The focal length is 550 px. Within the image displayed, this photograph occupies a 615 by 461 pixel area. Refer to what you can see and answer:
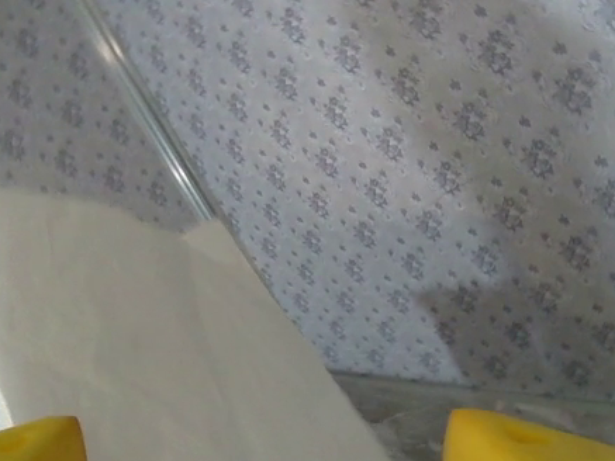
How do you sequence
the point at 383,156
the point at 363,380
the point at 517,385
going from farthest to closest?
the point at 363,380, the point at 517,385, the point at 383,156

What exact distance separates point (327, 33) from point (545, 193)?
1.076 feet

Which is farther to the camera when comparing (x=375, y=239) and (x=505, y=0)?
(x=375, y=239)

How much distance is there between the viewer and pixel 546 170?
644 millimetres

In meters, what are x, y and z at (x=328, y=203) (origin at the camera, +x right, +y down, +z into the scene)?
(0.032, -0.043, 0.873)

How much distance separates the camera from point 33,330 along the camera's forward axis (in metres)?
0.189

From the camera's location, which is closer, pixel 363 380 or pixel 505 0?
pixel 505 0

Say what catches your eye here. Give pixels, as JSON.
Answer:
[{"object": "napkin", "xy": [159, 385]}]

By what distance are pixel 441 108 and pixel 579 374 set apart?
417mm

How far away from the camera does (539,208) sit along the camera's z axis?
67.7cm

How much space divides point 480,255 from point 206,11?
52.0cm

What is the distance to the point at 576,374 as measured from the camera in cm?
78.3

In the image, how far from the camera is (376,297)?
0.935 metres

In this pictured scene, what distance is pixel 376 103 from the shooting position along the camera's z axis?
722 millimetres

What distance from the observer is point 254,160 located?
0.918 metres

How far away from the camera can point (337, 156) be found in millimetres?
810

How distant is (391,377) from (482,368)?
19.3 centimetres

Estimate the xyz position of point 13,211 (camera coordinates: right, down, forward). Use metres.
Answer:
(-0.115, -0.007, 0.206)
